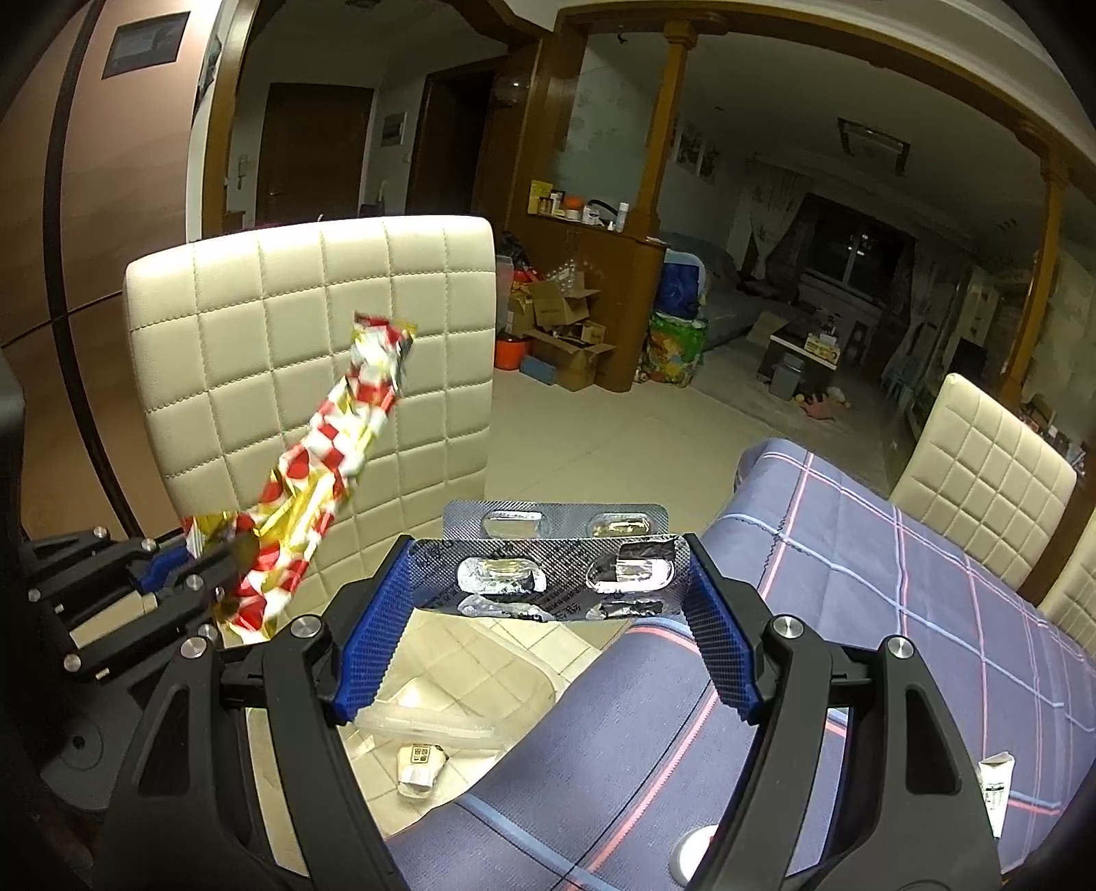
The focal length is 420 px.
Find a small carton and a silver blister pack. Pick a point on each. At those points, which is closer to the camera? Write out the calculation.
Small carton: at (573, 360), depth ≈ 222.9 cm
Silver blister pack: at (466, 518), depth ≈ 12.8 cm
Comparison: 12.8 < 222.9
Closer to the camera: silver blister pack
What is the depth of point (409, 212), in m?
2.978
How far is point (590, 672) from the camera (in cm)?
24.7
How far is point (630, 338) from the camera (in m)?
2.255
